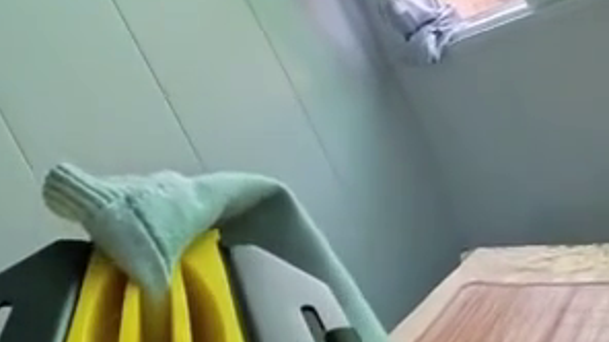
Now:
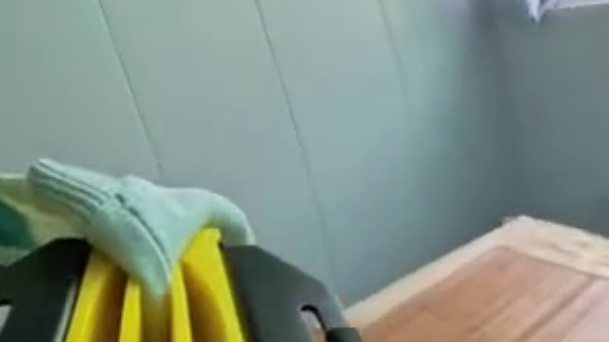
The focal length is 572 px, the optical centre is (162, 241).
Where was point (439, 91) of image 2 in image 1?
[359, 151]
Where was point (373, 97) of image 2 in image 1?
[297, 170]
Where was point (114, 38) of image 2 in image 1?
[25, 155]
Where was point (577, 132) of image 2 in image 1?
[502, 157]
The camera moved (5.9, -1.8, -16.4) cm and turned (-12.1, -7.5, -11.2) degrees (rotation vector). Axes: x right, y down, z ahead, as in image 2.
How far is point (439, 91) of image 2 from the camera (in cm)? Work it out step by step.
In image 1: (359, 151)
Lens distortion: too large to triangulate
Estimated depth ≈ 254.3 cm
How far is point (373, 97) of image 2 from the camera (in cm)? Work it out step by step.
In image 1: (297, 170)
Lens distortion: too large to triangulate
Estimated depth ≈ 245.3 cm
